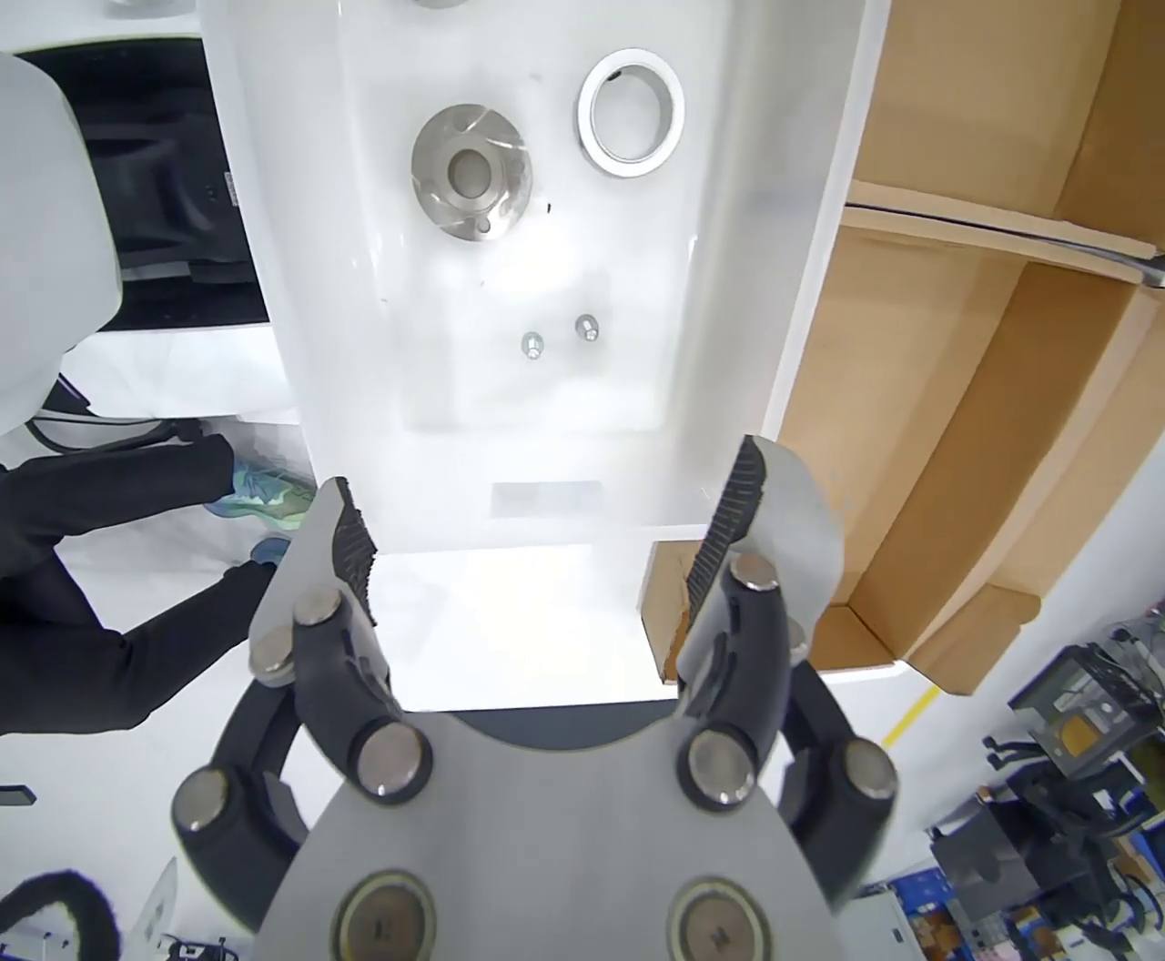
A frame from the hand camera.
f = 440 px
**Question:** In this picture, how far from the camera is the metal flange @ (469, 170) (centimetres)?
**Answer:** 19.0 centimetres

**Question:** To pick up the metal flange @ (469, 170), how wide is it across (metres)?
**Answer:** 0.055 metres

